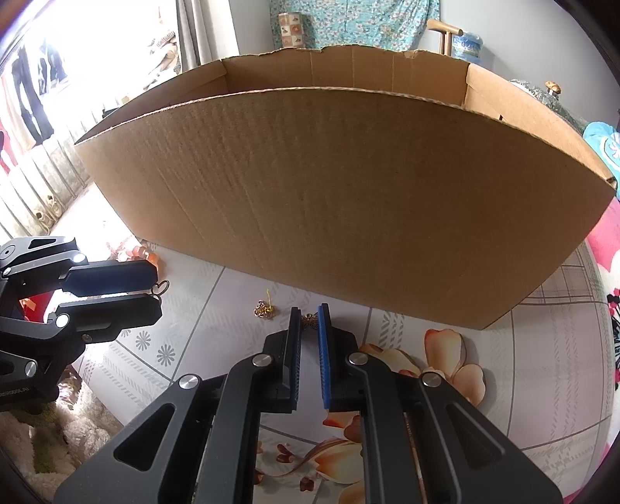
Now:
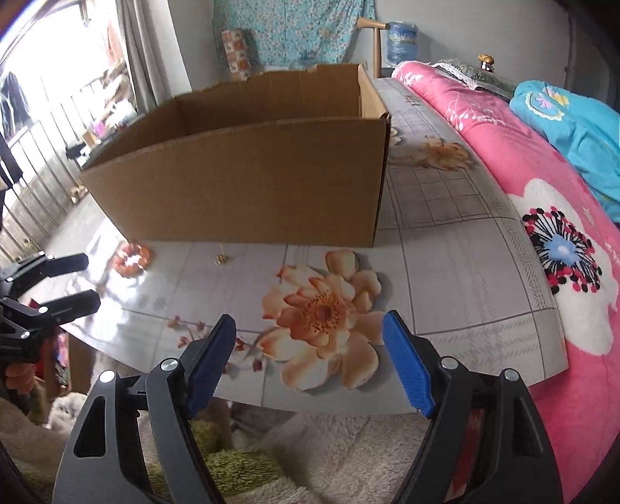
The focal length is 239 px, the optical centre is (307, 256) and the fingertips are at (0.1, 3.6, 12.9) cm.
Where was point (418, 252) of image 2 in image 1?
[529, 343]
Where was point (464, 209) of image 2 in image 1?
[572, 286]
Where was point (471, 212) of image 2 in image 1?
[577, 292]
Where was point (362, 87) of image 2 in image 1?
[476, 91]
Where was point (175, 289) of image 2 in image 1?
[189, 338]
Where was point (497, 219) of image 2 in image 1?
[597, 304]
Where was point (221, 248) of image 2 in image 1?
[267, 292]
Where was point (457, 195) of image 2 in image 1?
[565, 264]
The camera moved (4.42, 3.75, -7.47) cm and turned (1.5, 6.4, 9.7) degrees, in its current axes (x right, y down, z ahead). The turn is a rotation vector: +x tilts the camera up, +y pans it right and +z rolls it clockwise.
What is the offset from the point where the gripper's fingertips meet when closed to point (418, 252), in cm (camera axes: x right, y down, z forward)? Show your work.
Same point in image 1: (529, 343)
Lens distortion: too large to triangulate
Estimated depth: about 18.3 cm
Right of the camera: about 9.2 cm
Down from the camera: about -0.4 cm
Offset = (right, down, depth) - fingertips = (9.2, -0.4, 18.3) - (0.1, 3.6, 12.9) = (9.1, -4.0, 5.4) cm
Between the fingers? no
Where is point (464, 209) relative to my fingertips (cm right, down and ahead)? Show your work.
Same point in image 1: (572, 286)
Lens distortion: too large to triangulate
Estimated depth: about 19.2 cm
Right of the camera: about 15.3 cm
Down from the camera: about -4.6 cm
Offset = (right, down, depth) - fingertips = (15.3, -4.6, 19.2) - (0.1, 3.6, 12.9) = (15.2, -8.2, 6.3) cm
Between the fingers? no
